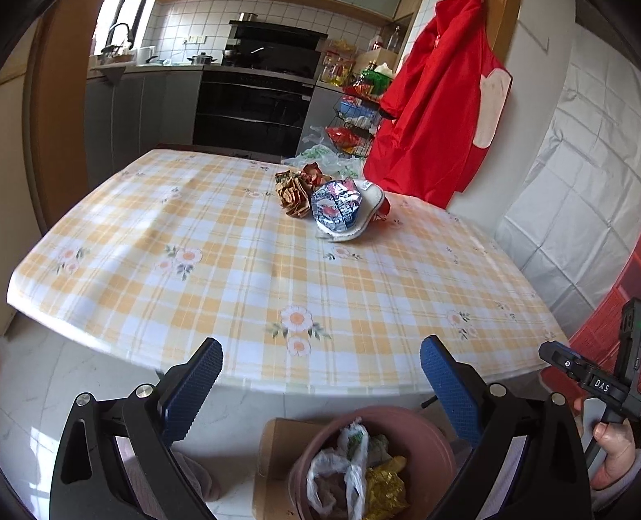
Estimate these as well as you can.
In three-dimensional space, how far apart are the dark oven seen at 251,106 and pixel 295,207, in mm? Leave out the unit.
Answer:
1725
Give me the range from the camera to the table seen at 247,257. Answer in mm. Leave out the unit.
Answer:
344
Please tell me the depth of the blue-and-white foil packet seen at 335,206 as seen from the camera. Answer in mm. Leave out the unit.
Answer:
415
How far off is the dark oven seen at 251,106 from whoever took this picture, in mm? Leave out the unit.
Answer:
1664
the red garment seen at 435,114 vs the white slipper seen at 364,212, which is further away
Answer:
red garment
Please determine how far apart the red garment seen at 435,114 and the table seen at 247,257 are. Answer in mm. Leave out the unit.
Answer:
639
Depth of the crumpled brown wrapper seen at 294,194 from the viewer, in mm? Leave out the unit.
Answer:
447
Depth-wise, how much farther is pixel 456,308 than pixel 252,318, in mm? Leave out the unit.
Answer:
121
